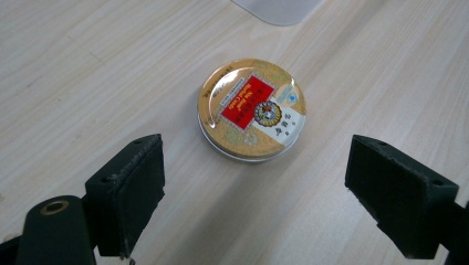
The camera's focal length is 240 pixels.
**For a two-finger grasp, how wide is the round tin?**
6.9 cm

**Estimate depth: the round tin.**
15.3 cm

